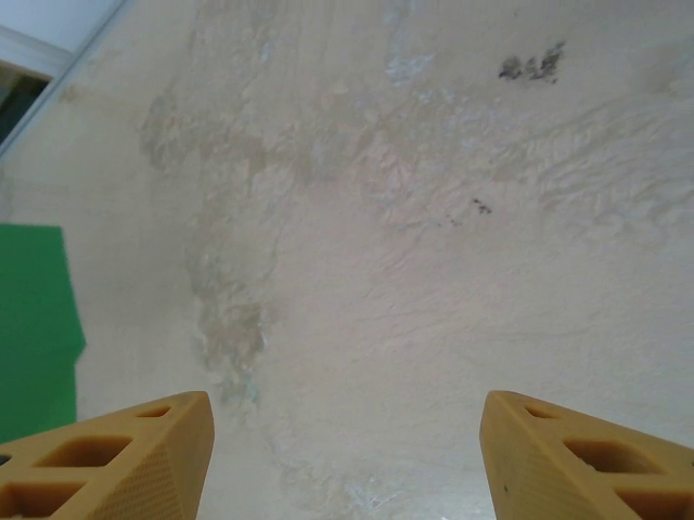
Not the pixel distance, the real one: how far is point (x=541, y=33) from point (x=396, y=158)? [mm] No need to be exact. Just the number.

97

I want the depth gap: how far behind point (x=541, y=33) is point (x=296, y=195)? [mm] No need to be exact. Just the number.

91

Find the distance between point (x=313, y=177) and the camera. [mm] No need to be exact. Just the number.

295

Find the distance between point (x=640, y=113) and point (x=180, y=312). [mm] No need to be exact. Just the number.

354

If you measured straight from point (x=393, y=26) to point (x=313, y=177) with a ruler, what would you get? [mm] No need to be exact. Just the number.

106

